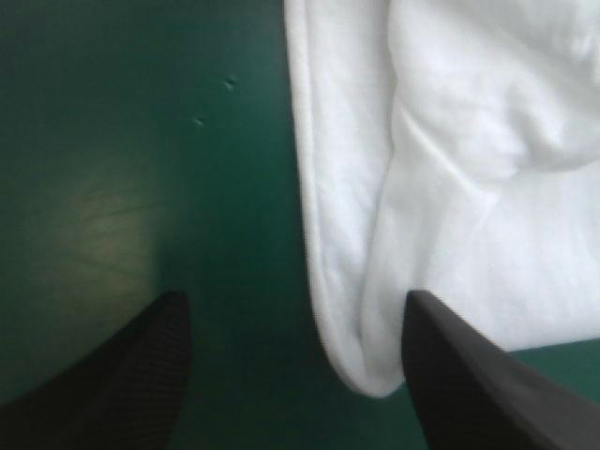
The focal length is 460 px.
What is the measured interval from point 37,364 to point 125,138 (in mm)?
75

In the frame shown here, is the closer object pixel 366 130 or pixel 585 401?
pixel 585 401

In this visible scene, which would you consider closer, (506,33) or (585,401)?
(585,401)

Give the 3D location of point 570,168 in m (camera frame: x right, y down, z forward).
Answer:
(0.077, -0.009, 0.131)

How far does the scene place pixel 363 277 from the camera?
13.3cm

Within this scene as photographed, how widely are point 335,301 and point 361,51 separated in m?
0.070

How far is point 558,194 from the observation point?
0.435 ft

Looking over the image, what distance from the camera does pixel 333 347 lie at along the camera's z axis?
0.439 feet

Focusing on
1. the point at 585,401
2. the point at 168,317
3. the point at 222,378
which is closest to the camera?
the point at 585,401

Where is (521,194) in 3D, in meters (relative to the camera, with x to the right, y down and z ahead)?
(0.064, -0.002, 0.133)

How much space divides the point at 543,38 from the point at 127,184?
0.401 ft

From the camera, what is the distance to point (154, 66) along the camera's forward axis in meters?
0.131

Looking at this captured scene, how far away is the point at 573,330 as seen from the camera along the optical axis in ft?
0.461

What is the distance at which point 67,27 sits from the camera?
5.15 inches

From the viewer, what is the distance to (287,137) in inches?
5.25

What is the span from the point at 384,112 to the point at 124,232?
84 mm

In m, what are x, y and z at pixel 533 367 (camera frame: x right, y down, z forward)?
(0.073, 0.051, 0.143)

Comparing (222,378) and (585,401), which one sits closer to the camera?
(585,401)

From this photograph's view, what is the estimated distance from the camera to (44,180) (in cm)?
13.6

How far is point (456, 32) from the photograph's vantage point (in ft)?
0.407

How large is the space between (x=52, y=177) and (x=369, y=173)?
92 mm

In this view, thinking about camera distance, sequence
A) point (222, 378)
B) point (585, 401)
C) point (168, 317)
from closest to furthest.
1. point (585, 401)
2. point (168, 317)
3. point (222, 378)

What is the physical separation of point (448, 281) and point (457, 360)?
2.00 inches
